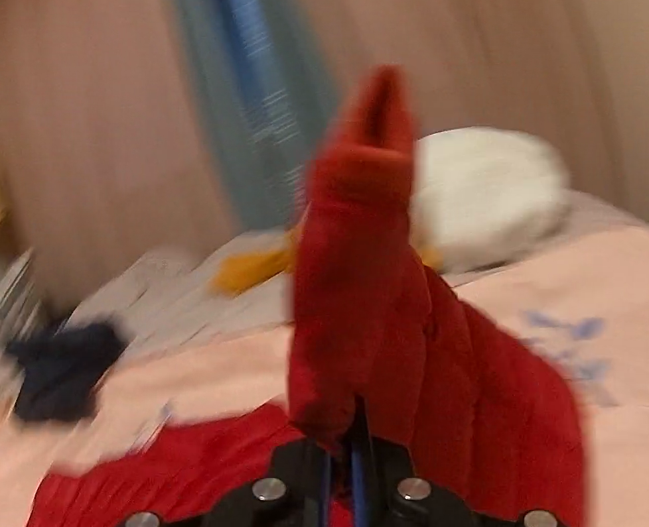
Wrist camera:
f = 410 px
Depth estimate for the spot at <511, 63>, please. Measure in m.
1.072 m.

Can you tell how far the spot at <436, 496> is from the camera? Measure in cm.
7.1 cm.

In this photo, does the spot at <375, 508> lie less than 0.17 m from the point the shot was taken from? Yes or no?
Yes.

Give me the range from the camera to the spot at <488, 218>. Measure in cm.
58.1 cm.

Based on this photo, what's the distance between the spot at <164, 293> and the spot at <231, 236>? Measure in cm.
33.7 cm.

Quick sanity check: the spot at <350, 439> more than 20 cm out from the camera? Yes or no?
No.

